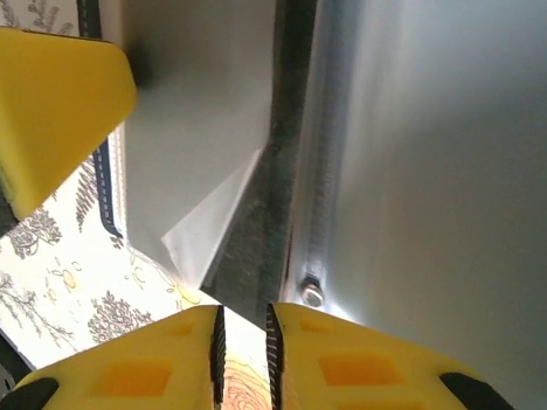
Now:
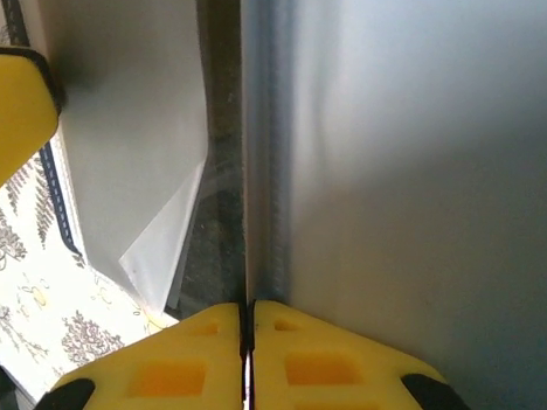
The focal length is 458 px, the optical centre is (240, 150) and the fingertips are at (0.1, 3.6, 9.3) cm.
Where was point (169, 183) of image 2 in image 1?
[224, 168]
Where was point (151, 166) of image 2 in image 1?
[208, 152]
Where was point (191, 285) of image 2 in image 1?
[229, 262]
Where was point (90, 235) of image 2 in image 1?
[136, 215]
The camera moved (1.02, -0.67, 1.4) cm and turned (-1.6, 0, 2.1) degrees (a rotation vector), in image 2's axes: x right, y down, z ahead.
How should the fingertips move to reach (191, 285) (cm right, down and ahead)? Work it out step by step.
Same point in image 1: (229, 262)
Lens distortion: small
Corrected for the turn = (229, 262) rotated by (1.6, 0, -2.1) degrees = (233, 249)
Parallax in x = 233 - 191 = 42 px
Pixels from centre = 233 - 240 = -7 px
Depth = (focal length × move right - pixels from centre × move ahead) / parallax = (458 × 1.02 - (-7) × 1.4) / 42 = (467.16 - (-9.8)) / 42 = 476.96 / 42 = 11.4 cm
Right of the camera = (x - centre x) × depth / focal length = (191 - 240) × 11.4 / 458 = -1.2 cm
Down from the camera = (y - centre y) × depth / focal length = (285 - 150) × 11.4 / 458 = 3.4 cm
From the fingertips = (right, down, depth) - fingertips = (-1.2, 3.4, 11.4) - (0.1, 3.6, 9.3) = (-1.3, -0.2, 2.1) cm
Is that point where the fingertips would close? no
